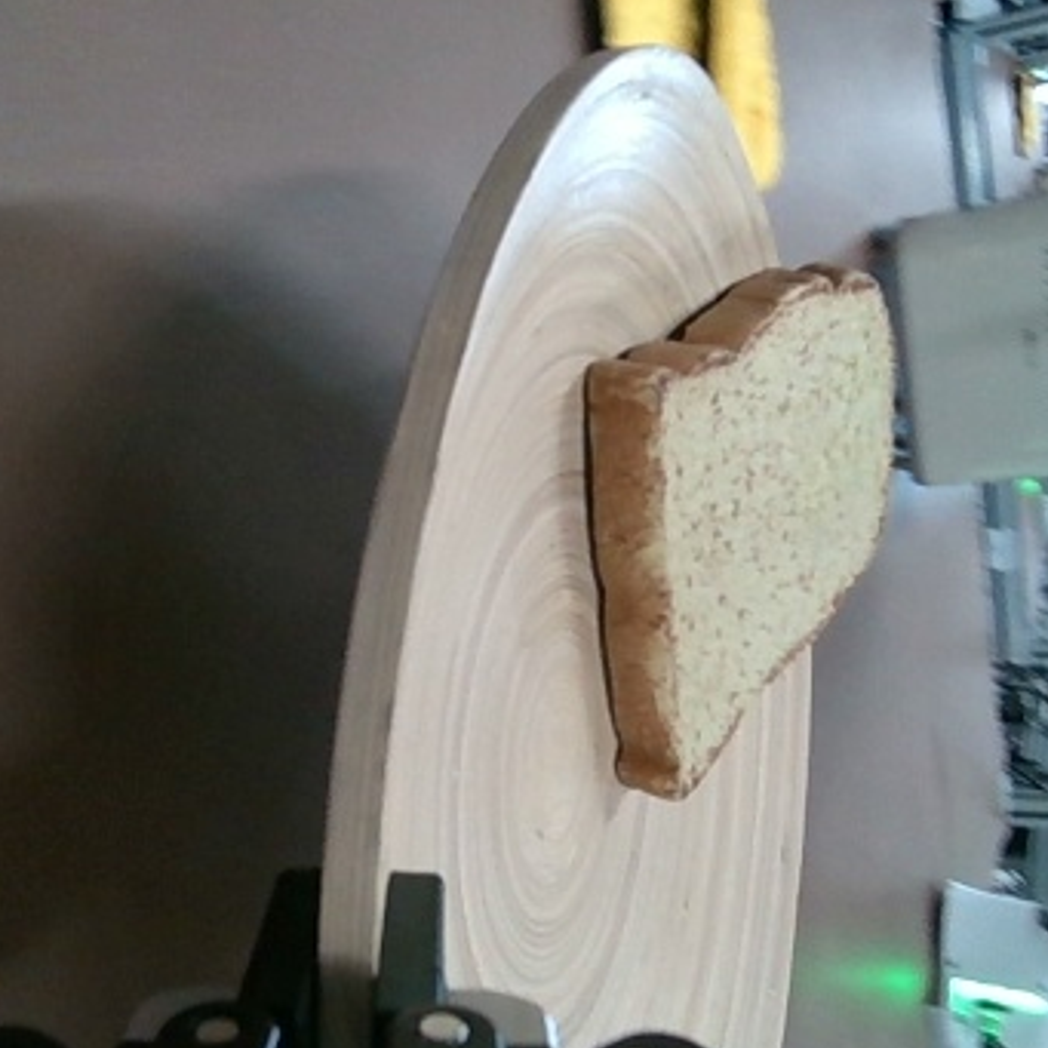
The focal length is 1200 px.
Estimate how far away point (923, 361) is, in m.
1.050
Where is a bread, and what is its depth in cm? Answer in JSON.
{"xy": [739, 434], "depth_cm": 26.3}
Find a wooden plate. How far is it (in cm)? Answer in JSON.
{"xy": [616, 908], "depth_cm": 27.9}
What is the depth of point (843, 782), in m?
0.819
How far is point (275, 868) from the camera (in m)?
0.284
